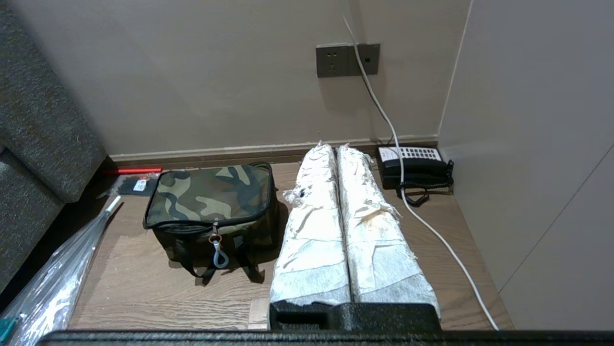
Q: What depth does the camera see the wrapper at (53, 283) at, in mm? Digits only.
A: 810
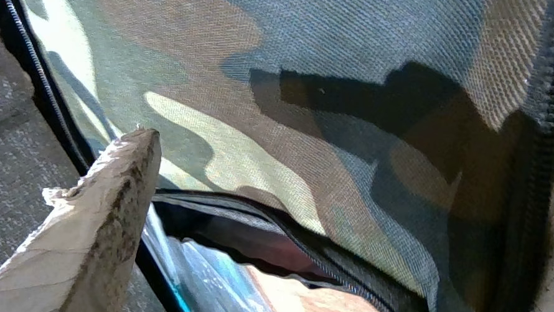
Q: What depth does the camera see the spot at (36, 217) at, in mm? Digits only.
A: 531
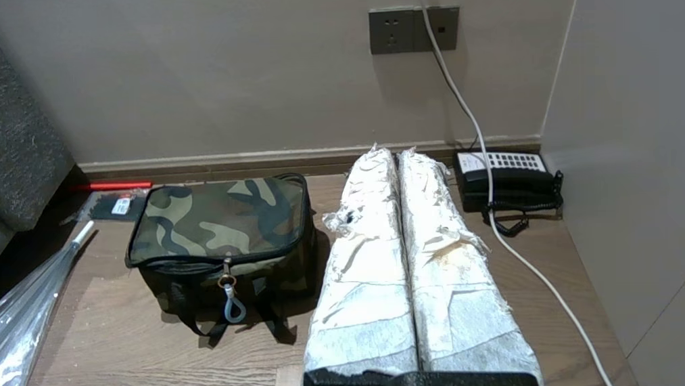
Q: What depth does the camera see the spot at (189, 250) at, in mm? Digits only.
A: 756
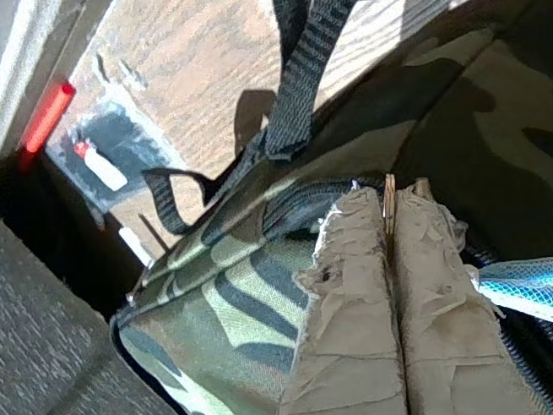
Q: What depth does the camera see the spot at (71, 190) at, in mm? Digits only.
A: 727
